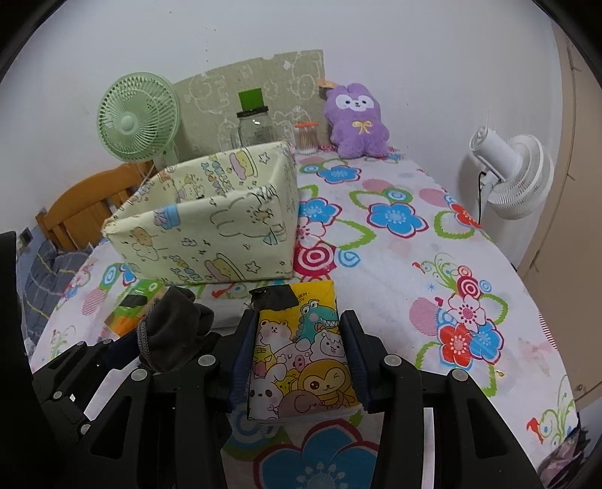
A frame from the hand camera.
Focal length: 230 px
Input: If you stretched a string from the yellow cartoon-animal tissue pack at [301, 354] straight to the purple plush toy at [358, 120], how long would it be? Answer in a sentence.
Output: Measured in 3D, the distance from the yellow cartoon-animal tissue pack at [301, 354] to the purple plush toy at [358, 120] is 19.4 inches.
Input: Which sits closer to the camera, the spot at [207, 169] or the purple plush toy at [358, 120], in this frame? Answer in a sentence.
Output: Comparing the spot at [207, 169] and the purple plush toy at [358, 120], the smaller distance from the camera belongs to the spot at [207, 169].
Input: What depth does the camera see the spot at [110, 297] at? Answer in a sentence.
Output: Seen from the camera, the spot at [110, 297] lies at a depth of 9.4 inches.
Input: If I'm looking through this camera, how far away is the yellow cartoon-animal tissue pack at [301, 354]? Answer in a sentence.
Output: The picture puts the yellow cartoon-animal tissue pack at [301, 354] at a depth of 3.8 inches.
Input: What is the distance between the camera and the spot at [186, 80]? Answer in a sentence.
Output: Measured from the camera, the spot at [186, 80] is 17.3 inches away.
